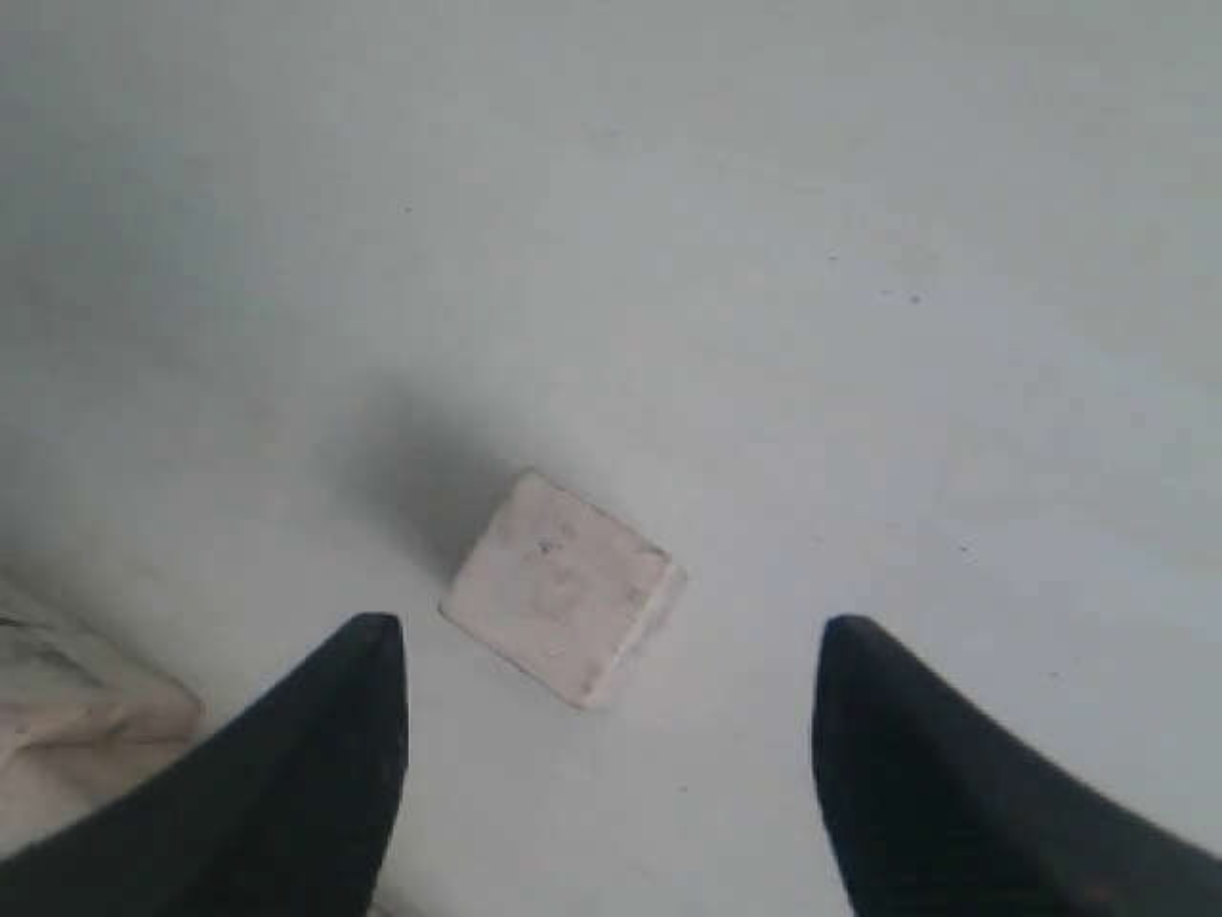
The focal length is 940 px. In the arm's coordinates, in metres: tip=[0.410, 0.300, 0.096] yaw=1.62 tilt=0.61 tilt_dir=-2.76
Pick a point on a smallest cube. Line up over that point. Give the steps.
Smallest cube: at (562, 587)
Going straight down, the gripper lands at: (700, 653)
Gap right in the picture ≈ -0.025 m
Gap up in the picture ≈ 0.014 m
Picture right, in the arm's axes = (cos(yaw), sin(yaw)) = (cos(1.62), sin(1.62)) = (-0.049, 0.999)
Picture up, in the arm's axes = (-sin(yaw), cos(yaw)) = (-0.999, -0.049)
Move = gap right × picture right + gap up × picture up = -0.025 × (-0.049, 0.999) + 0.014 × (-0.999, -0.049) = (-0.013, -0.026) m
New position = tip + move = (0.410, 0.300) + (-0.013, -0.026) = (0.397, 0.274) m
Length of the move = √((-0.013)² + (-0.026)²) = 0.029 m
Lined up before the move (within 0.02 m)? 0.029 ≥ 0.02, so no
